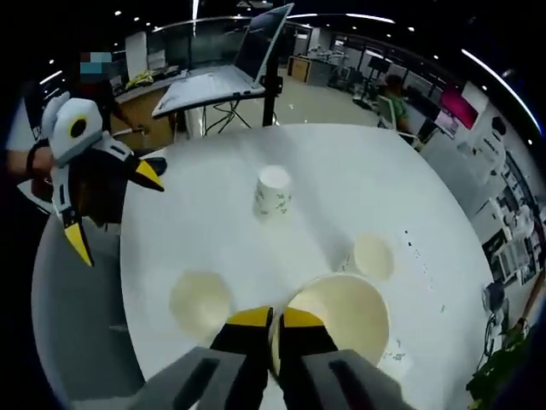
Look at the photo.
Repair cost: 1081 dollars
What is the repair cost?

The repair cost is 1081 dollars.

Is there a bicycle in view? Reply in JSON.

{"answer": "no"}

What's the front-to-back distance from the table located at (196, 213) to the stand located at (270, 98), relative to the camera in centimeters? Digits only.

17.5

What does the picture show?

A gripper with yellow-tipped fingers reaches over a white table holding cups and a bowl in an office-like room.

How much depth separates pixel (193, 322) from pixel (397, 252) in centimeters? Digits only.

18.4

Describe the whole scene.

A wide-angle view looks over a white table with pale cups and a bowl, with a yellow-tipped gripper in the foreground. Another similar gripper is at the left, and a laptop sits open beyond the table. The background is an office-like room with desks, screens and bright ceiling lights.

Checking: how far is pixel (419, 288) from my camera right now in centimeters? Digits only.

28.0

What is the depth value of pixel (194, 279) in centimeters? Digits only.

16.8

